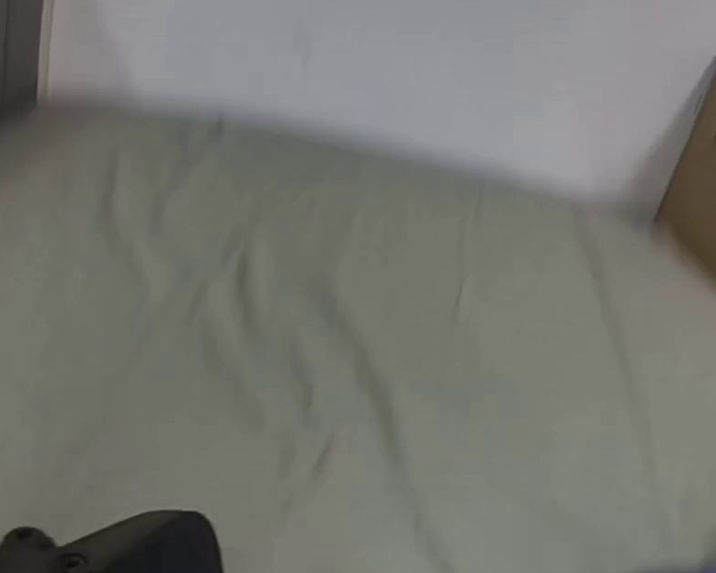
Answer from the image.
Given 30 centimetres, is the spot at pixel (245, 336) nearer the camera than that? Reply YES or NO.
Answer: NO
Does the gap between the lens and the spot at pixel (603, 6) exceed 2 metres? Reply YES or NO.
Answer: NO
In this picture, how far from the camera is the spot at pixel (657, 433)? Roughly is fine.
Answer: I'd say 47 centimetres.
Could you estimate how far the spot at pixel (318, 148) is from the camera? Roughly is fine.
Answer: It's roughly 99 centimetres from the lens.
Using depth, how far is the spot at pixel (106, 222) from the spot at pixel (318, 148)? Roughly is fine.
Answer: Roughly 48 centimetres.
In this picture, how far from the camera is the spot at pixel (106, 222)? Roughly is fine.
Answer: Looks like 62 centimetres.
